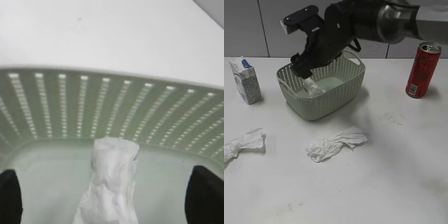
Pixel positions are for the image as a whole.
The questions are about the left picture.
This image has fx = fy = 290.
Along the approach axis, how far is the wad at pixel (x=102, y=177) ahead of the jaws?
The axial distance from the jaws to the wad at pixel (x=102, y=177) is 6.5 cm.
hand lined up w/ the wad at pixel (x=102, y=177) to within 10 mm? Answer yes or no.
No
